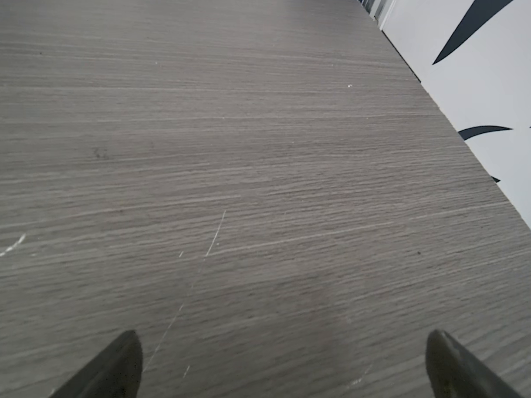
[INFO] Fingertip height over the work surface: 4.5 cm
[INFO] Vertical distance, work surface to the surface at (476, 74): 2.2 cm
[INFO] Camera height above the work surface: 14.6 cm
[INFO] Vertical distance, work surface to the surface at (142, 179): 0.0 cm
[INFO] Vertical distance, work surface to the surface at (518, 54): 6.0 cm
